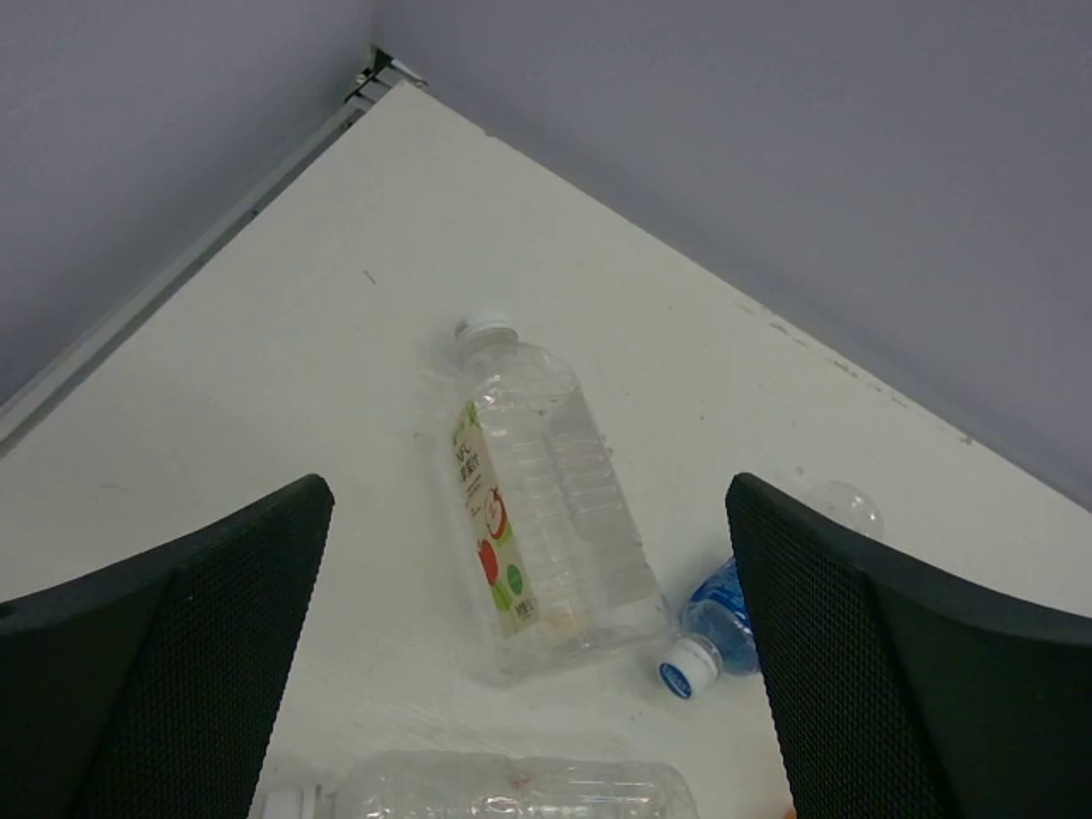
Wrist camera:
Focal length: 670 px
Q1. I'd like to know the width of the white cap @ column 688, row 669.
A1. 33mm

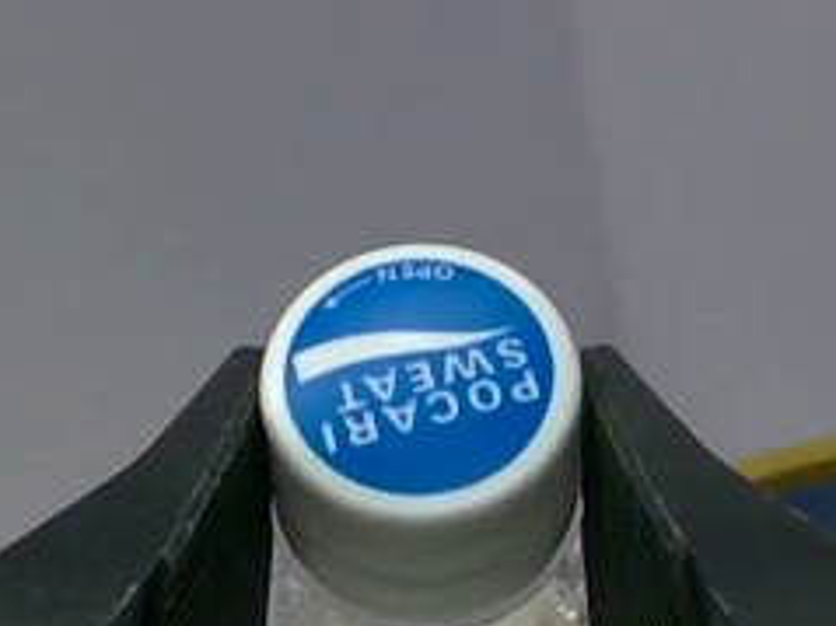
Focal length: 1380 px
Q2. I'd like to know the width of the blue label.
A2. 26mm

